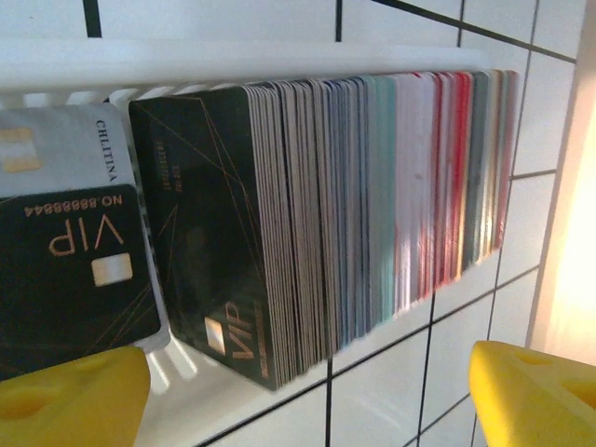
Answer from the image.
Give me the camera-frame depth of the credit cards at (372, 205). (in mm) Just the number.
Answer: 115
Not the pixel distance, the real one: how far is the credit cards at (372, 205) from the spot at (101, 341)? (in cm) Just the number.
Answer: 9.7
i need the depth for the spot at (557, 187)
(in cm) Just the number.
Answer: 37.6
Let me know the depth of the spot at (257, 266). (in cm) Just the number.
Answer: 9.6
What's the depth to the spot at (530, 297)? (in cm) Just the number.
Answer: 38.9
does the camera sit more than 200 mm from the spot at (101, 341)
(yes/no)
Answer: no
